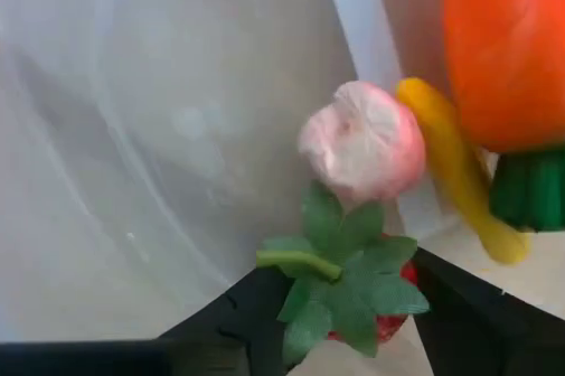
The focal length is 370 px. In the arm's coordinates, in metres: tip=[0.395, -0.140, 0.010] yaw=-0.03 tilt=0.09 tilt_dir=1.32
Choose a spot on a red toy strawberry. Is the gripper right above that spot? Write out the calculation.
Red toy strawberry: at (350, 284)
Spot straight below the gripper: (361, 264)
Offset right in the picture ≈ -0.005 m
Offset up in the picture ≈ 0.005 m (as if seen from straight overhead; perspective puts the point's pixel below the landing spot)
Picture right, in the arm's axes = (cos(yaw), sin(yaw)) = (cos(-0.03), sin(-0.03)) = (1.000, -0.030)
Picture up, in the arm's axes = (-sin(yaw), cos(yaw)) = (0.030, 1.000)
Move = offset right × picture right + offset up × picture up = -0.005 × (1.000, -0.030) + 0.005 × (0.030, 1.000) = (-0.005, 0.005) m
New position = tip + move = (0.395, -0.140) + (-0.005, 0.005) = (0.390, -0.135) m
Length of the move = √((-0.005)² + 0.005²) = 0.007 m
Lined up (within 0.02 m)? 0.007 < 0.02, so yes
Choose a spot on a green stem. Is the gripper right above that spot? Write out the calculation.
Green stem: at (561, 188)
Spot straight below the gripper: (361, 264)
Offset right in the picture ≈ 0.043 m
Offset up in the picture ≈ 0.027 m
Picture right, in the arm's axes = (cos(yaw), sin(yaw)) = (cos(-0.03), sin(-0.03)) = (1.000, -0.030)
Picture up, in the arm's axes = (-sin(yaw), cos(yaw)) = (0.030, 1.000)
Move = offset right × picture right + offset up × picture up = 0.043 × (1.000, -0.030) + 0.027 × (0.030, 1.000) = (0.044, 0.026) m
New position = tip + move = (0.395, -0.140) + (0.044, 0.026) = (0.439, -0.114) m
Length of the move = √(0.044² + 0.026²) = 0.051 m
Lined up (within 0.02 m)? 0.051 ≥ 0.02, so no
